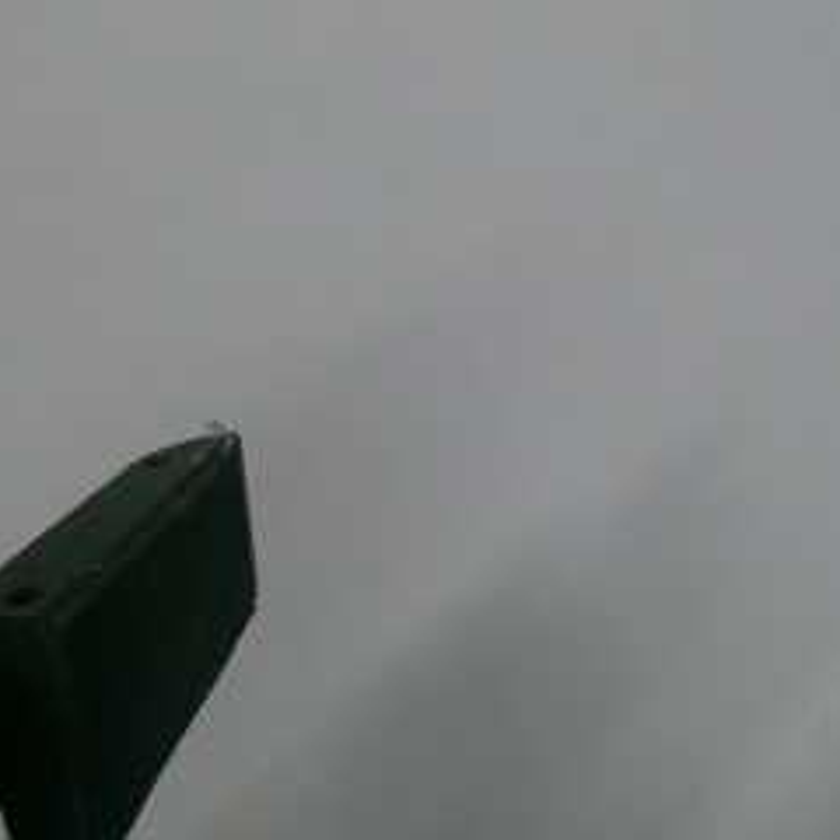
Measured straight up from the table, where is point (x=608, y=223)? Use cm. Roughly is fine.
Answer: 0 cm.
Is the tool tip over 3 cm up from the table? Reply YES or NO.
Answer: YES.
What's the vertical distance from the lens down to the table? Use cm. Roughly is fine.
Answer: 14 cm.
